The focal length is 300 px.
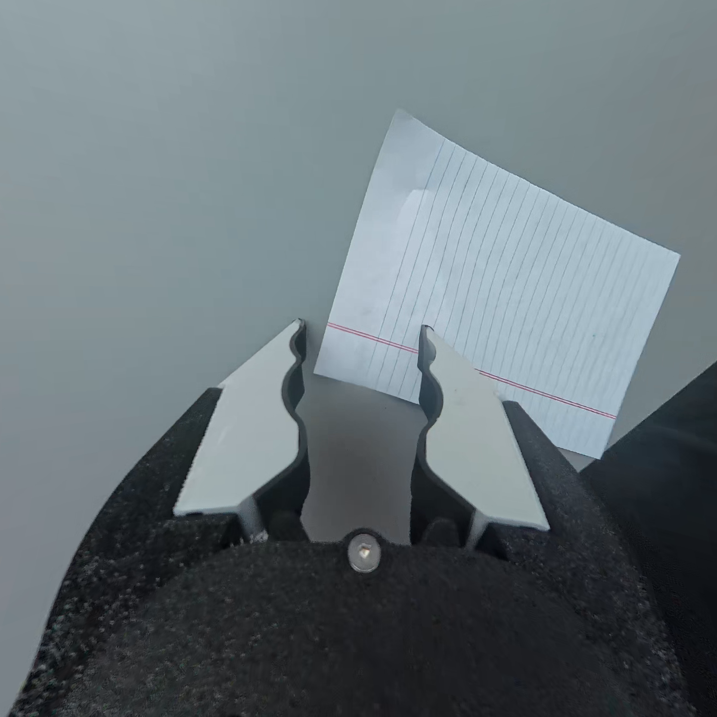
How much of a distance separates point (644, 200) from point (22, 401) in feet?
1.081

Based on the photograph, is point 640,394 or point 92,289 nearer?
point 92,289

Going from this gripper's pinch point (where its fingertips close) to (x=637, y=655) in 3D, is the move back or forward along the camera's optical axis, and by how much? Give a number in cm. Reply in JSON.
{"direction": "back", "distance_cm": 10.9}

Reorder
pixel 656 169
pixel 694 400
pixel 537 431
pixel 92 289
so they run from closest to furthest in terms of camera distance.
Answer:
pixel 537 431
pixel 92 289
pixel 656 169
pixel 694 400

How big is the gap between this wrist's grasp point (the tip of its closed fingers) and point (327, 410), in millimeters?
45

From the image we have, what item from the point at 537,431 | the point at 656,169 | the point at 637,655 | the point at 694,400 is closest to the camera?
the point at 637,655

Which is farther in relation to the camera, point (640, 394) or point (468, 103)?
point (640, 394)

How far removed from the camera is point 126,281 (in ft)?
0.449

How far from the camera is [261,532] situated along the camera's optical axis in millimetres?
67

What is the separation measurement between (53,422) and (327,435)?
0.128 meters

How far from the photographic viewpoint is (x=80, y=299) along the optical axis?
0.135 meters

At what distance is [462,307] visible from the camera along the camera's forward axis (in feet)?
0.524

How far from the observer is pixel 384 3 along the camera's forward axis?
137 millimetres

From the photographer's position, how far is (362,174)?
0.475 feet

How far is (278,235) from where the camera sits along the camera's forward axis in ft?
0.470

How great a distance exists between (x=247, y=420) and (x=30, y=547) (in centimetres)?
16.0

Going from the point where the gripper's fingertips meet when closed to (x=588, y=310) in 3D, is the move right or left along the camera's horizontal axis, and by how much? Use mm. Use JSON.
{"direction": "right", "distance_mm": 129}

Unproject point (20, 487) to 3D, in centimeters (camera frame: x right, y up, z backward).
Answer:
(-15.9, -6.1, -14.1)

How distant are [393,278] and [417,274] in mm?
13

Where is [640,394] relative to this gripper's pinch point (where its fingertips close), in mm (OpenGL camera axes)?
(169, -36, -27)

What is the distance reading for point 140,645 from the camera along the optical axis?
0.041m

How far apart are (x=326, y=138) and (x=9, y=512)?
231 millimetres

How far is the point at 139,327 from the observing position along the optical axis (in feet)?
0.459

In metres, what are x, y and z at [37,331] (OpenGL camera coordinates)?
(-0.143, 0.012, -0.134)

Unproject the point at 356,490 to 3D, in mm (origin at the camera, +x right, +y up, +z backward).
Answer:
(-1, -72, -164)

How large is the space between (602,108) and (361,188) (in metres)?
0.134

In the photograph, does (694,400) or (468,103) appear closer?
(468,103)
